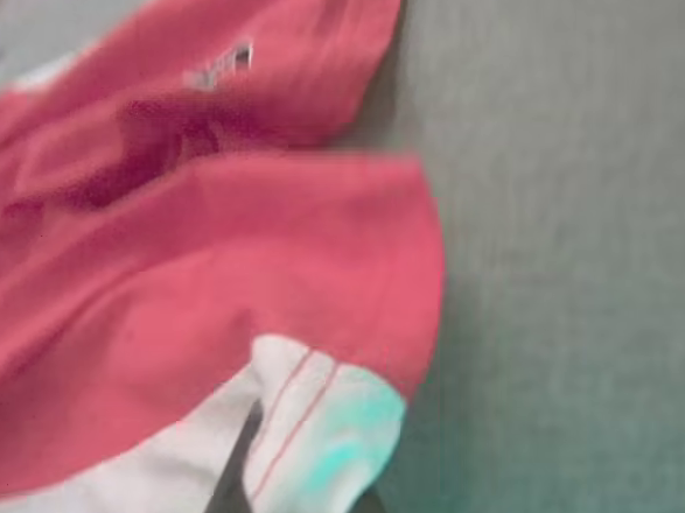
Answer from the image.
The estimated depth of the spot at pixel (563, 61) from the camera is 0.20 m.
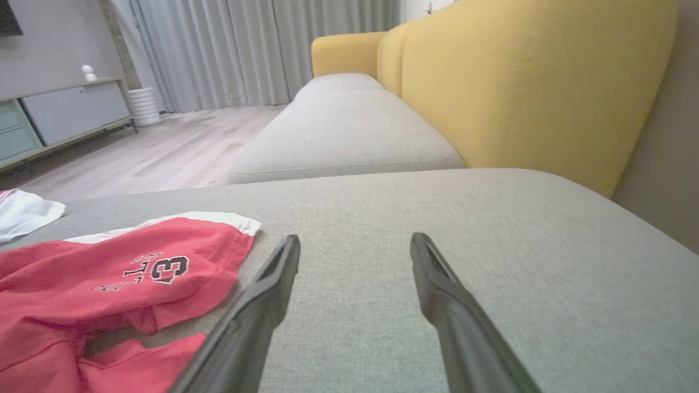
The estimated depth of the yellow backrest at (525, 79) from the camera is 0.51 m.
